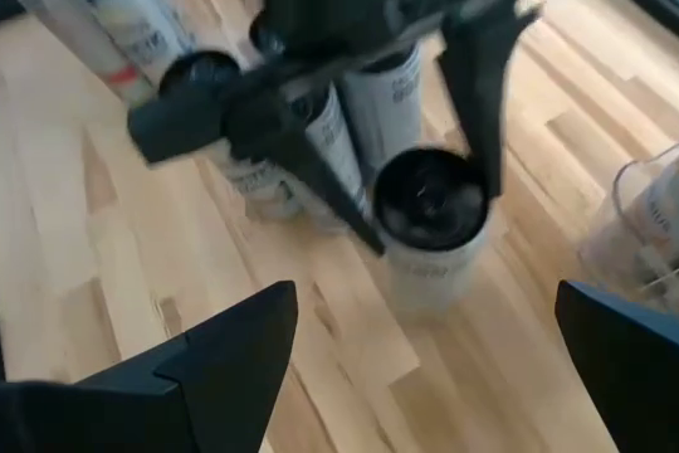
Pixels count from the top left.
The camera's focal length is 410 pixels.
side offset from the fingertips to the black-topped soda can at (255, 188)	12.2 cm to the left
forward gap from the fingertips along the gripper's axis to the black-topped soda can at (255, 188)	22.3 cm
